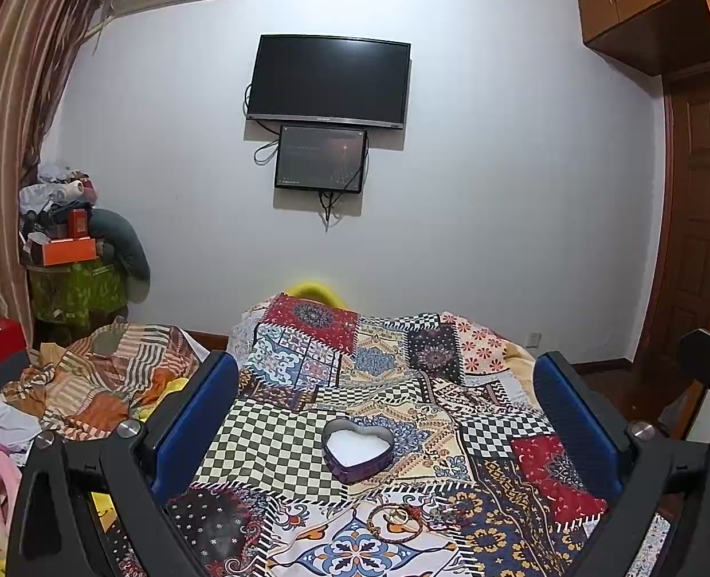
true distance the surface at (557, 269) to the surface at (368, 90): 4 ft
the surface at (585, 340) depth (from camera): 6 ft
distance camera to the surface at (589, 201): 5 ft
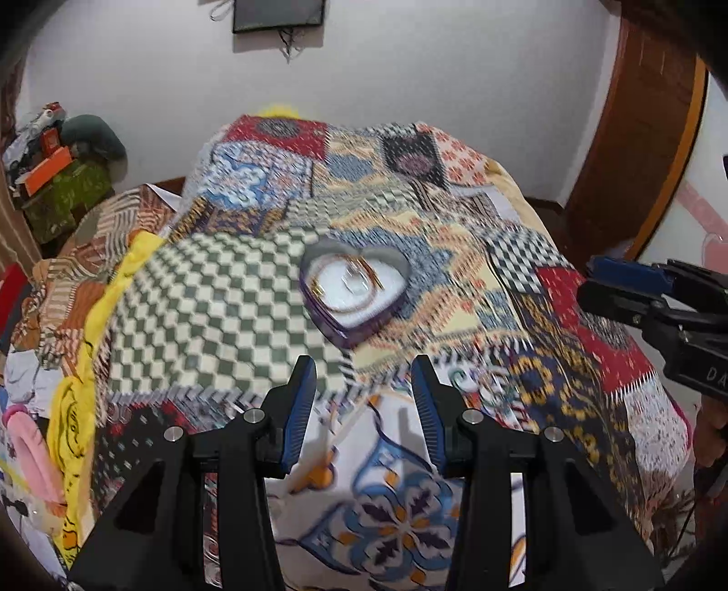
the surface at (361, 130) depth (from camera): 2 ft
distance camera to the surface at (490, 253): 1 ft
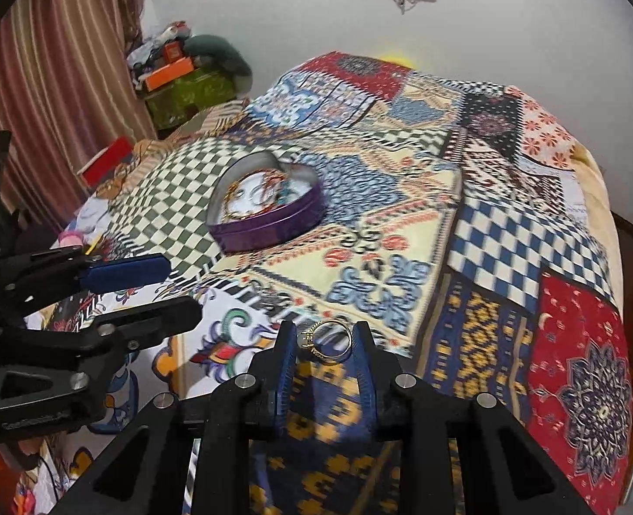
distance camera to the surface at (465, 152): 1 ft
